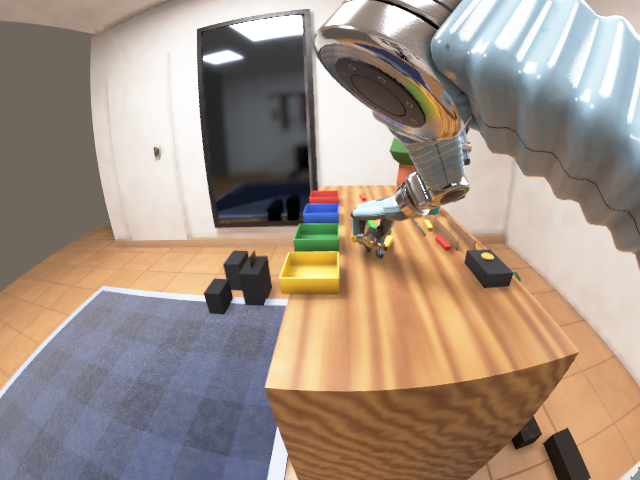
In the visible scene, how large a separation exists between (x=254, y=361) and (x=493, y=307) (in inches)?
47.59

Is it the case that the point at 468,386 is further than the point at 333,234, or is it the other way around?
the point at 333,234

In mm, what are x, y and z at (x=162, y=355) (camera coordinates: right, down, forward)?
(-891, 653, 1269)

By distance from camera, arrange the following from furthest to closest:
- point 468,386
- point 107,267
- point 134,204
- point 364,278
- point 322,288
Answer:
point 134,204 → point 107,267 → point 364,278 → point 322,288 → point 468,386

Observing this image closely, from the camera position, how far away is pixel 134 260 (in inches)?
95.51

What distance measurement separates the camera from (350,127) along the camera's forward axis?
219.5 cm

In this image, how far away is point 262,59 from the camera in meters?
1.931

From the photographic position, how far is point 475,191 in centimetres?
232.7

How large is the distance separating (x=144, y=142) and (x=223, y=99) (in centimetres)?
97.4

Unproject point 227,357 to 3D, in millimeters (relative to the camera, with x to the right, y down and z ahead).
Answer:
(-491, 623, 1298)

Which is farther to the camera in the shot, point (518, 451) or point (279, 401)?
point (518, 451)

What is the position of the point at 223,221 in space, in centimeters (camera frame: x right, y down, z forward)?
(-94.5, -18.1, 255.3)

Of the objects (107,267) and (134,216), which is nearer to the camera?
(107,267)

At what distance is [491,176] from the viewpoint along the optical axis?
2251 mm

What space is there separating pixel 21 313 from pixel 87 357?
143.2cm

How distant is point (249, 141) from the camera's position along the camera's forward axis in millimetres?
2232

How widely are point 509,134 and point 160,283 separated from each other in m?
2.435

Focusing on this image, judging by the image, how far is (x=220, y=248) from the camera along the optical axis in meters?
2.631

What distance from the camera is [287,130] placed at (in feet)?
7.153

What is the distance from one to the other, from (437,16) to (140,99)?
301.3cm

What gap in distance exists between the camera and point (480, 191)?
2.322m

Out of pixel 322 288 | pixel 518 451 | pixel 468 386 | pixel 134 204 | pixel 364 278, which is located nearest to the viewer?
pixel 468 386

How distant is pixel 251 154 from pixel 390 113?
2334mm
